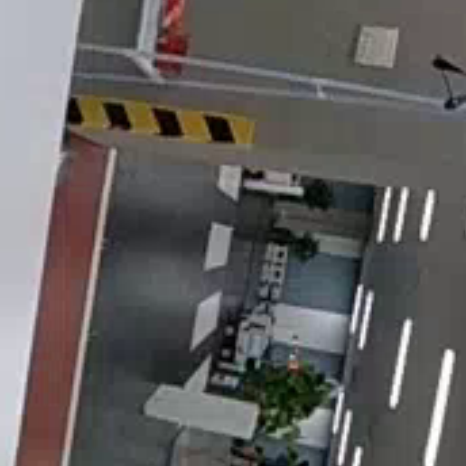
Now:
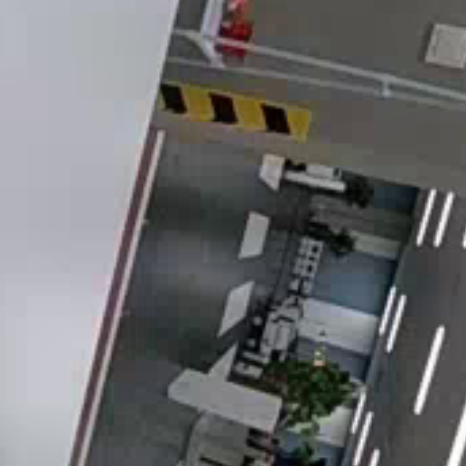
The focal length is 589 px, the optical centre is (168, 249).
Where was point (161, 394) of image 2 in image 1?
[138, 412]
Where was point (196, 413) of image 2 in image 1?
[176, 428]
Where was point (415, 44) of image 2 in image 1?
[344, 47]
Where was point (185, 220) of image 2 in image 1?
[147, 237]
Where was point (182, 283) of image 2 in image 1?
[149, 299]
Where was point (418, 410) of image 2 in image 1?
[393, 404]
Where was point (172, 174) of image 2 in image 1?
[130, 191]
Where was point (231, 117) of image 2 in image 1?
[177, 130]
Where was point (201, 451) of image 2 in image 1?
[184, 465]
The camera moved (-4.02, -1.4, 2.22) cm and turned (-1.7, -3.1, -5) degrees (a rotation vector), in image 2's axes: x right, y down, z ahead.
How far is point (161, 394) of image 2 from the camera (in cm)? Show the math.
In image 1: (138, 412)
Lens distortion: small
Without the rotation = (138, 412) rotated by (1.7, 3.1, 5) degrees = (157, 391)
Shift in x = 157 - 161 = -4 px, too small to triangulate
Depth ≈ 467.6 cm
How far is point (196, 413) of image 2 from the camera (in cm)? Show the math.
In image 1: (176, 428)
Lens distortion: small
Without the rotation = (176, 428) rotated by (1.7, 3.1, 5) degrees = (193, 411)
Shift in x = 193 - 196 = -3 px, too small to triangulate
Depth ≈ 634.2 cm
